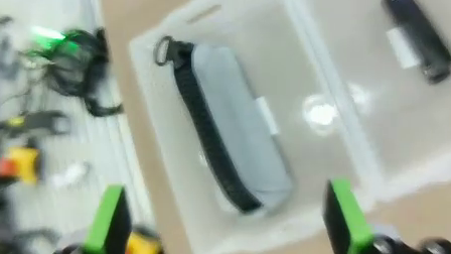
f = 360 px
Q1. If the gripper drifted off the stapler and ended up over the pouch, which way did it drift, right or left?
A1. Left.

Q2. If every pixel's y were replaced by height minus y, which side would the stapler land on, right or left?
A2. Right.

